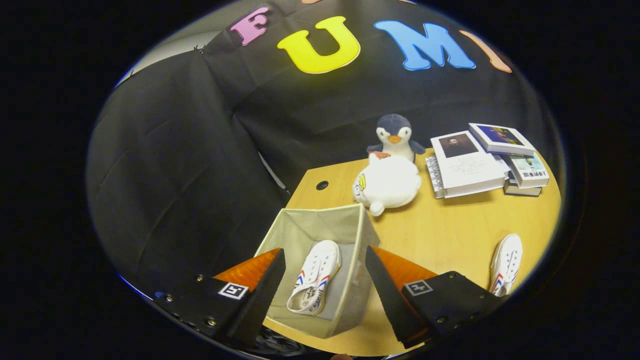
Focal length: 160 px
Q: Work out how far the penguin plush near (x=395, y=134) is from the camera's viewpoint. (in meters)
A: 0.396
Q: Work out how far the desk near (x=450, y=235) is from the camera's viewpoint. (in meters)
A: 0.274
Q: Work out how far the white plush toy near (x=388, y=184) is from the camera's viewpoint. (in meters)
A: 0.370
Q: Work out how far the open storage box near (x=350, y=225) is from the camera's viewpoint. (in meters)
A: 0.308
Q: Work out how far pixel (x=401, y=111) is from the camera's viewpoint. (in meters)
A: 0.542
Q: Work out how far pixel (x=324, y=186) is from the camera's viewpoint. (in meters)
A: 0.652
